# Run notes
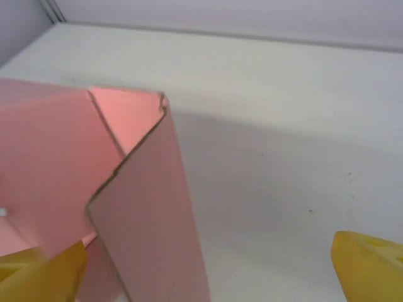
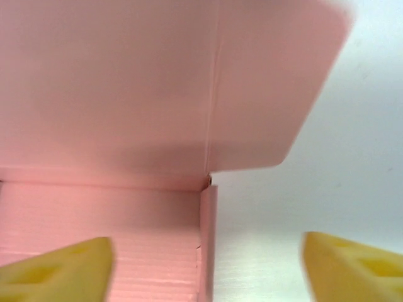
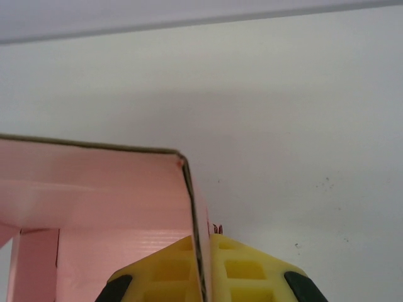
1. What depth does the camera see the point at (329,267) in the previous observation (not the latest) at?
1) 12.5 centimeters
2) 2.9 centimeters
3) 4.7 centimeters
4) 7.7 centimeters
4
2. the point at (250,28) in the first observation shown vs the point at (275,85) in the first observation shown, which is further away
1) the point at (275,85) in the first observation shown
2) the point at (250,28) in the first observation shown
2
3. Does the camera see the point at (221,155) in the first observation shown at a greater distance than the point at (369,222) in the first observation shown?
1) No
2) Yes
2
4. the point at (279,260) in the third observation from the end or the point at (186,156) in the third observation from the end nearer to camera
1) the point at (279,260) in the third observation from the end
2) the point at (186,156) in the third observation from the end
1
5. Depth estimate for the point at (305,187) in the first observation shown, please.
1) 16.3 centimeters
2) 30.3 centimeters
2
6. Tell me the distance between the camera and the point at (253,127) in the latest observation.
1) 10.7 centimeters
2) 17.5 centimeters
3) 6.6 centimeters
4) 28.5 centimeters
4
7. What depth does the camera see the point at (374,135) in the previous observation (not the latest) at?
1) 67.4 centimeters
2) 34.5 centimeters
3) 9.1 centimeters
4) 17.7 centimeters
4
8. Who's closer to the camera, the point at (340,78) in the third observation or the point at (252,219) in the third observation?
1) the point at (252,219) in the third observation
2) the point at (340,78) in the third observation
1
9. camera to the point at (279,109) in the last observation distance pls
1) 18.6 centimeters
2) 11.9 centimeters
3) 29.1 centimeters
3
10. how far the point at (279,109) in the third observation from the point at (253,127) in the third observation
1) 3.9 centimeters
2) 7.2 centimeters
1
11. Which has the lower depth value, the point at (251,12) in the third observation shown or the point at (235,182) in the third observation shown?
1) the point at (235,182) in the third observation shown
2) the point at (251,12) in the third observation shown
1
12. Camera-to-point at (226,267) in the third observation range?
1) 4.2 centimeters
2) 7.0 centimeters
2
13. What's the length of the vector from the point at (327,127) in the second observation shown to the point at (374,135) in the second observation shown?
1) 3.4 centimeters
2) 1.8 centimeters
1
